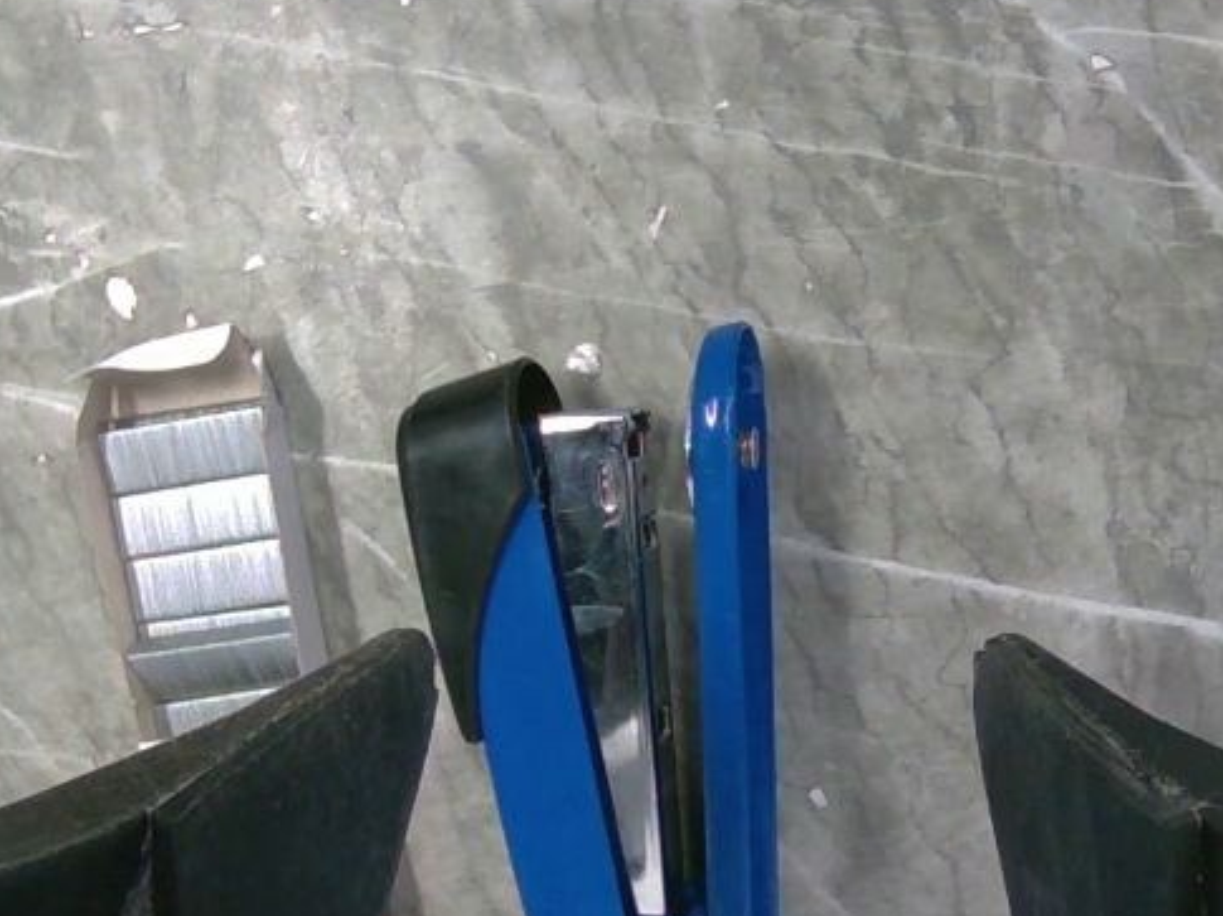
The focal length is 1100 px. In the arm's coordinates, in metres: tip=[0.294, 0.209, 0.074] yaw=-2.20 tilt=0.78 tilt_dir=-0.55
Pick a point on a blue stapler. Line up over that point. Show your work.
Blue stapler: pixel (631, 786)
Where the gripper would land: (724, 618)
Offset right in the image ≈ -0.018 m
Offset up in the image ≈ -0.033 m
Image right, in the arm's axes = (cos(yaw), sin(yaw)) = (cos(-2.20), sin(-2.20)) = (-0.589, -0.808)
Image up, in the arm's axes = (-sin(yaw), cos(yaw)) = (0.808, -0.589)
Move = offset right × image right + offset up × image up = -0.018 × (-0.589, -0.808) + (-0.033) × (0.808, -0.589) = (-0.016, 0.034) m
Target = tip + move = (0.294, 0.209) + (-0.016, 0.034) = (0.278, 0.243) m
Length of the move = √((-0.016)² + 0.034²) = 0.038 m
Already lined up (within 0.02 m)? 0.038 ≥ 0.02, so no
